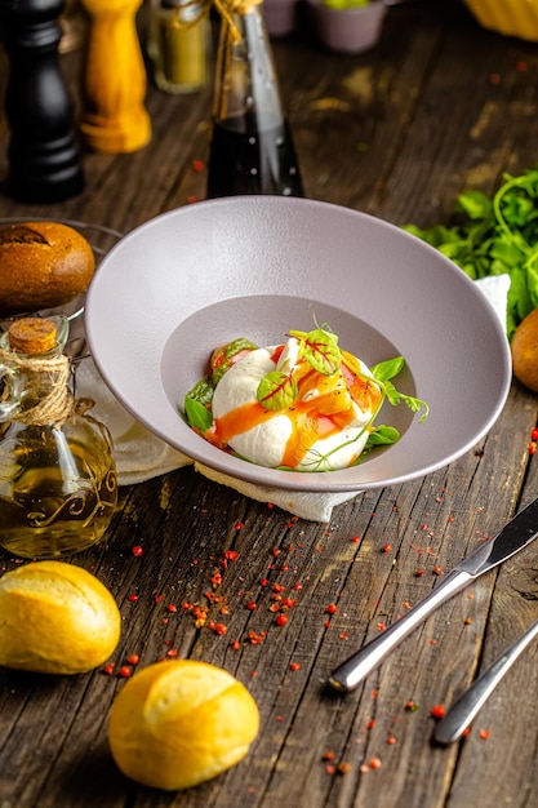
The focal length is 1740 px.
Can the hand, opened 1 centimeter, get around the cork stopper?
no
I'm wondering whether the yellow bread roll at (181, 724) is less wide than 10 centimeters.
yes
dist the cork stopper at (32, 336) to the yellow bread roll at (181, 724)?
23.2 centimeters
Work out how far the cork stopper is from the camera's viewpoint.
95.4 centimeters
the green herb leaf at (320, 350), width
2.2 centimeters
Depth reading at the knife handle at (395, 634)?
95.8 centimeters
What depth does the camera see the green herb leaf at (320, 350) at?
101.4 centimeters
